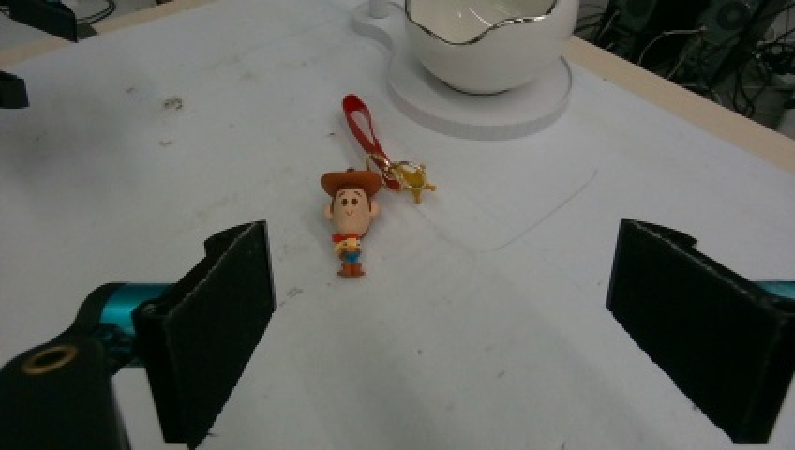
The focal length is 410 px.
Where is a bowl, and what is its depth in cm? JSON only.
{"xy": [492, 36], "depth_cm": 27.6}
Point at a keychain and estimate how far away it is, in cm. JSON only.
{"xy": [360, 201], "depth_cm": 26.0}
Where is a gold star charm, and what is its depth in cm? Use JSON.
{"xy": [413, 177], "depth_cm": 27.7}
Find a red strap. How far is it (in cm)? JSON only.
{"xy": [362, 128], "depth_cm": 34.0}
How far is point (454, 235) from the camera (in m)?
0.271
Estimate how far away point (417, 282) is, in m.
0.250
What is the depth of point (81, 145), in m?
0.335
